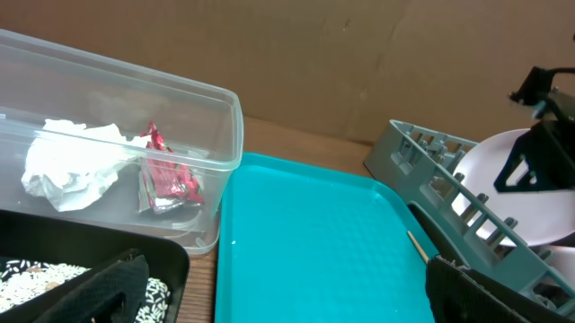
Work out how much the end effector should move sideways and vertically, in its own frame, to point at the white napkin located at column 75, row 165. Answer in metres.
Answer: It's 0.176 m left and 0.035 m down in the gripper's frame.
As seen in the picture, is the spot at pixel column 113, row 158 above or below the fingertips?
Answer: In the picture, the spot at pixel column 113, row 158 is above the fingertips.
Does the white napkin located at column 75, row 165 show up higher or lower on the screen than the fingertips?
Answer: In the image, the white napkin located at column 75, row 165 appears higher than the fingertips.
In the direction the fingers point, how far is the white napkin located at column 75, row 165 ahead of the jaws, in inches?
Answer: The white napkin located at column 75, row 165 is 5.6 in ahead.
